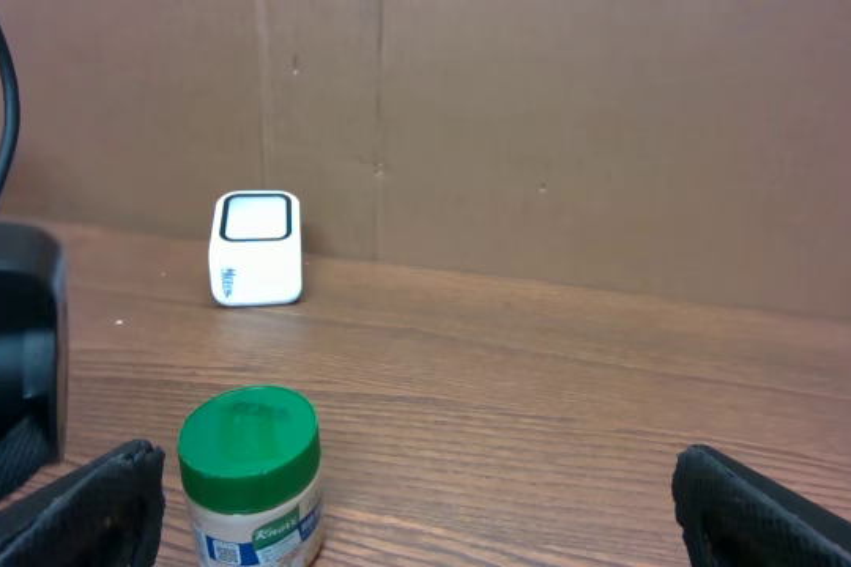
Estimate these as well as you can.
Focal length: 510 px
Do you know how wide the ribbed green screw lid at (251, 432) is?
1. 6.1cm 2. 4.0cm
1
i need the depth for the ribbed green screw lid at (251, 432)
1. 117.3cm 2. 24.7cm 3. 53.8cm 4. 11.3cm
2
